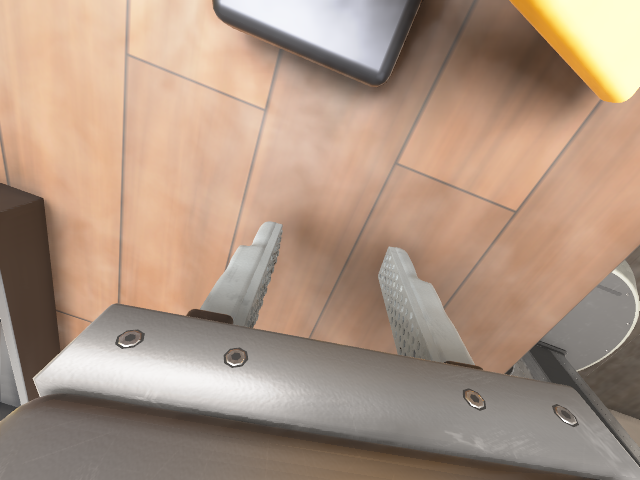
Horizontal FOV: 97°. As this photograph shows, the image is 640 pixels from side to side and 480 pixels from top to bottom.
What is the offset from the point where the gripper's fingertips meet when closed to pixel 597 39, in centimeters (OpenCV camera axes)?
(7.7, -6.6, -6.8)

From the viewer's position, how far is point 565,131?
0.15 meters

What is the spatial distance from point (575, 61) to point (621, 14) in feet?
0.04

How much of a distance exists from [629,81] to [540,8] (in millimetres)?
66

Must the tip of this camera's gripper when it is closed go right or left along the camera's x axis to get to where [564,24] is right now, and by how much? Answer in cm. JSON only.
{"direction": "right", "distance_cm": 6.0}

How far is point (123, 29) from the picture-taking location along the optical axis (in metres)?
0.15

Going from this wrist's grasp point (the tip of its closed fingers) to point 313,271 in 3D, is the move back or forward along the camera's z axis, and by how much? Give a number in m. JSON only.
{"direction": "forward", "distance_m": 0.051}

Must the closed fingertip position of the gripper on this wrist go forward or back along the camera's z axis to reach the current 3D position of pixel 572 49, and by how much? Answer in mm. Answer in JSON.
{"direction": "back", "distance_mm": 66}

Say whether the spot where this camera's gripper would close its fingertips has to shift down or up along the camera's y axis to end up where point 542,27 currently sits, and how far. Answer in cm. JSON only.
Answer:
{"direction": "up", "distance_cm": 6.6}

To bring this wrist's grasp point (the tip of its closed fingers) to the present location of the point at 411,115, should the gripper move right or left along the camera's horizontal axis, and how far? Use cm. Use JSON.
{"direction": "right", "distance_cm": 4.3}

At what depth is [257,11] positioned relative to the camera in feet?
0.37

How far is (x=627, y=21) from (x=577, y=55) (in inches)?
0.60

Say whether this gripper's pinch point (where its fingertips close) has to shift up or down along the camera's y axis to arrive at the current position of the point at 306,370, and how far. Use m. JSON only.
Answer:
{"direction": "down", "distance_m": 0.021}

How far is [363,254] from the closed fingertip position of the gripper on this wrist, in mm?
47

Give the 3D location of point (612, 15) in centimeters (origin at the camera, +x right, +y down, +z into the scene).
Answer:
(8.5, -6.5, 8.1)

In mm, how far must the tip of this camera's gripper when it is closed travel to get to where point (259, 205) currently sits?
63

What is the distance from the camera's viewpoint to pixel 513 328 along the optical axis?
20.9 centimetres

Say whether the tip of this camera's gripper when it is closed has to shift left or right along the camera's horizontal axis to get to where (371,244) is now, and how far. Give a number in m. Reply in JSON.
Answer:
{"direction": "right", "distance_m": 0.028}

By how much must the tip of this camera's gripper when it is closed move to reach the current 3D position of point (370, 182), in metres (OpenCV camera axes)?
(0.024, -0.041, 0.019)

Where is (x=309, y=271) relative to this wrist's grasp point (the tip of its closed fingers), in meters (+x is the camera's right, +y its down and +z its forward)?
(-0.014, 0.017, 0.052)
